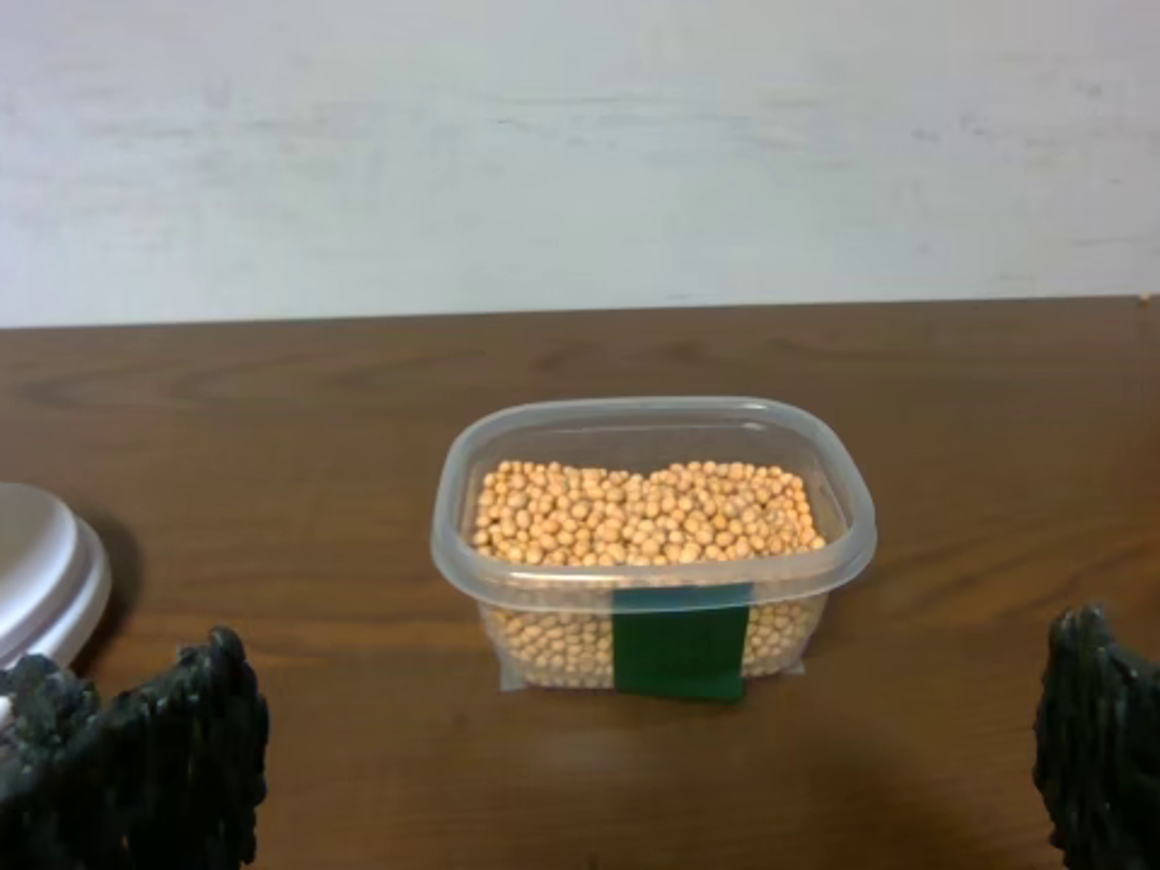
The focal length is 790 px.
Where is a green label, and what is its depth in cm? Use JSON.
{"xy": [675, 641], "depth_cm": 27.4}
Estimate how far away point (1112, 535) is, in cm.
37.8
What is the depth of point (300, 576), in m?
0.359
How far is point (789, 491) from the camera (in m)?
0.325
